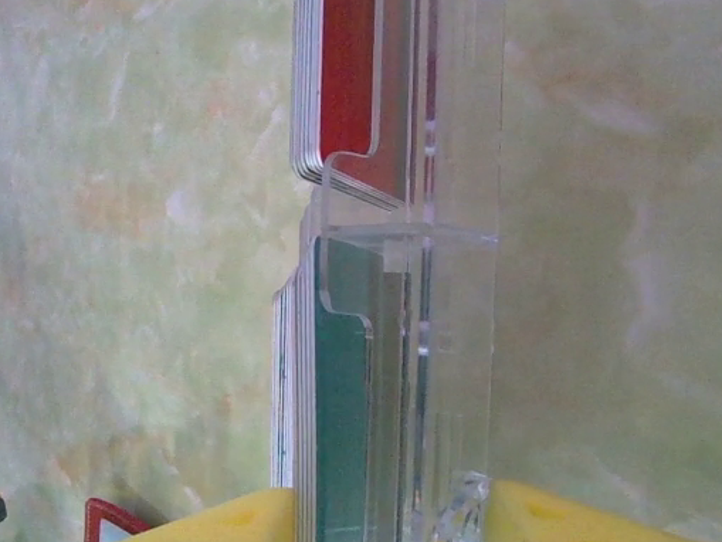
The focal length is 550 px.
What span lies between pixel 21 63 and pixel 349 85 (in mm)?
443

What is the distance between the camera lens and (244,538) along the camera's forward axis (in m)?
0.071

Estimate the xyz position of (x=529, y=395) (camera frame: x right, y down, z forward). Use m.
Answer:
(0.052, 0.038, 0.166)

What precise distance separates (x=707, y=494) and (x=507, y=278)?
3.10 inches

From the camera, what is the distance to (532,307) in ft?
0.546

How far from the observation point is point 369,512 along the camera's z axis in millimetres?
96

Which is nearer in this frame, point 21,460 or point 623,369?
point 623,369

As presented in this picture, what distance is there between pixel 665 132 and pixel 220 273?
197 millimetres

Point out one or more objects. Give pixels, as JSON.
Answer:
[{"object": "stand", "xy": [456, 308]}]

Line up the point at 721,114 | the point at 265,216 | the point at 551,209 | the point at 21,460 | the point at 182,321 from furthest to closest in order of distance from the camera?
the point at 21,460
the point at 182,321
the point at 265,216
the point at 551,209
the point at 721,114

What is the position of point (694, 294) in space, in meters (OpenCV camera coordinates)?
(0.086, 0.006, 0.138)

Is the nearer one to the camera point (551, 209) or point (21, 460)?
point (551, 209)

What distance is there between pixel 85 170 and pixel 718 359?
0.363 meters

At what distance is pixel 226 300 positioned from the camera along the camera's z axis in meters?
0.264

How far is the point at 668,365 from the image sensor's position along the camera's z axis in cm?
14.1

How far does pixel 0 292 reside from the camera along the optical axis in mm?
461

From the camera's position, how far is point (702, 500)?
13.5 cm

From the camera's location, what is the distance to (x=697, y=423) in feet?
0.448
